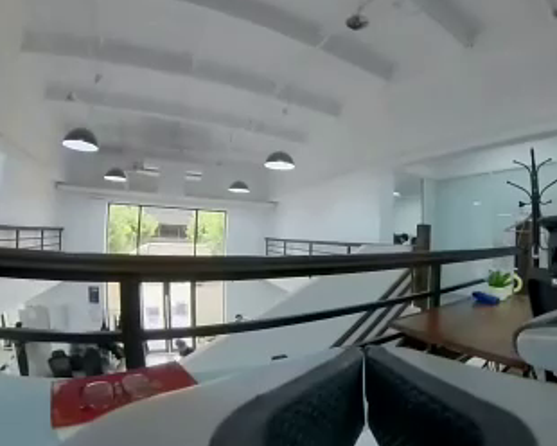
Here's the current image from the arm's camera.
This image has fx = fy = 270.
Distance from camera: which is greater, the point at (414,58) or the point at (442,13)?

point at (414,58)

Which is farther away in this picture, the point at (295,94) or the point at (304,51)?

point at (295,94)

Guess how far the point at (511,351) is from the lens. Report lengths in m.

0.57

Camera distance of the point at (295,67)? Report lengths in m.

3.91

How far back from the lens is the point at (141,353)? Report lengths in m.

0.80

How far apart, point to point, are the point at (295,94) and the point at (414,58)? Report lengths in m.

2.13

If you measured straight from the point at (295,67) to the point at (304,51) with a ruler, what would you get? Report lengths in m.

0.44

